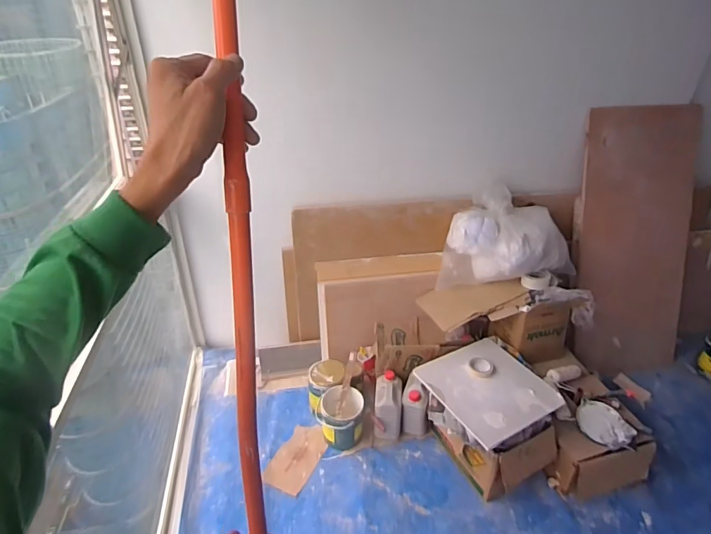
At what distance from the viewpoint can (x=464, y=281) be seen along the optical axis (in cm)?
208.3

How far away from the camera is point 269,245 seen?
2.051 m

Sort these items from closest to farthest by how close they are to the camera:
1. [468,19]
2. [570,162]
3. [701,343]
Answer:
1. [468,19]
2. [570,162]
3. [701,343]

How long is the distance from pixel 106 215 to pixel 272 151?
5.098ft

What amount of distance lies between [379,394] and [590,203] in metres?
1.524

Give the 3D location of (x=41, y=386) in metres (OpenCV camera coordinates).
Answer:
(-0.241, 0.092, 0.343)

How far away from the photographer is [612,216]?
7.557 feet

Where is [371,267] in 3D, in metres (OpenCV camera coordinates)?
(0.073, 0.002, 2.063)

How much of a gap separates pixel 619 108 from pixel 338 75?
52.13 inches

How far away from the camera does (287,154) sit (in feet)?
6.047

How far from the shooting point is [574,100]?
80.11 inches

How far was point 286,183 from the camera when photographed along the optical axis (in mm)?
1898

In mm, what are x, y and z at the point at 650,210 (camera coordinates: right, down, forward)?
(1487, -282, 2250)

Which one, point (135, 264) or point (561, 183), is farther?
point (561, 183)

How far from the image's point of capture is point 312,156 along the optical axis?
6.123 ft

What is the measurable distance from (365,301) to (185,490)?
41.85 inches

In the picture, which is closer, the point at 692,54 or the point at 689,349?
the point at 692,54

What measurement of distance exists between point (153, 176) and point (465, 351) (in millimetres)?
1721

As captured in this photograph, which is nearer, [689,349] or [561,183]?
[561,183]

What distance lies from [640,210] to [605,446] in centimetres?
122.7

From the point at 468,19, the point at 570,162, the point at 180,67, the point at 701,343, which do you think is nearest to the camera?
the point at 180,67

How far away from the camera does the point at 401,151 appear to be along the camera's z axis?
191.2 cm

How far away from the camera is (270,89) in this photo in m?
1.713
